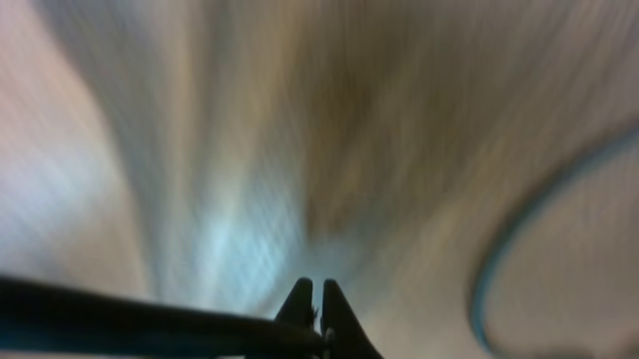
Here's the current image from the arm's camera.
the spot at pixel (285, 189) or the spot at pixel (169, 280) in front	the spot at pixel (285, 189)
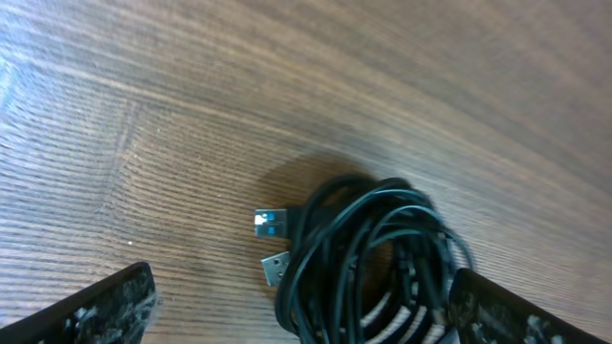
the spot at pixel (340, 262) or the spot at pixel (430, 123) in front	the spot at pixel (340, 262)
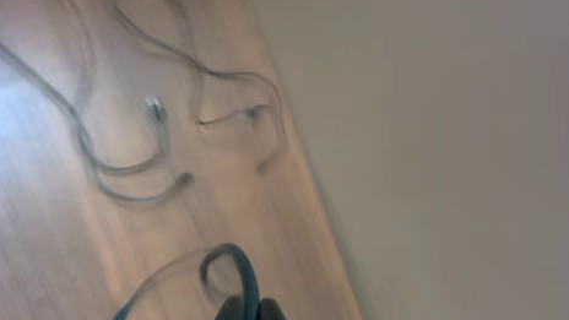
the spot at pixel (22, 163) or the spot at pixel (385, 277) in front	the spot at pixel (22, 163)
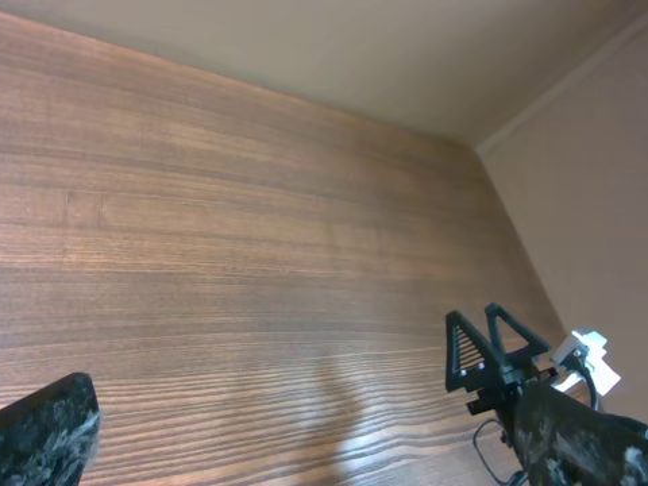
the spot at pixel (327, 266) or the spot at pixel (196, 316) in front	the spot at pixel (196, 316)
